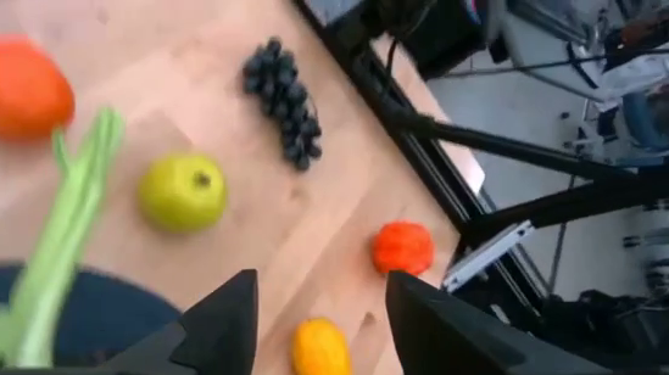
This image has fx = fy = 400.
Query: Give your best guess for how wide the yellow-green round fruit @ <182, 189> is.
Options: 7.2 cm | 14.4 cm
Result: 7.2 cm
Query: Which would the camera see as farther away: the lemon @ <321, 348> or the yellow-green round fruit @ <182, 189>?
Options: the yellow-green round fruit | the lemon
Result: the lemon
Query: Between the yellow-green round fruit @ <182, 189> and the lemon @ <321, 348>, what's the distance?
Options: 29.7 cm | 19.4 cm
Result: 19.4 cm
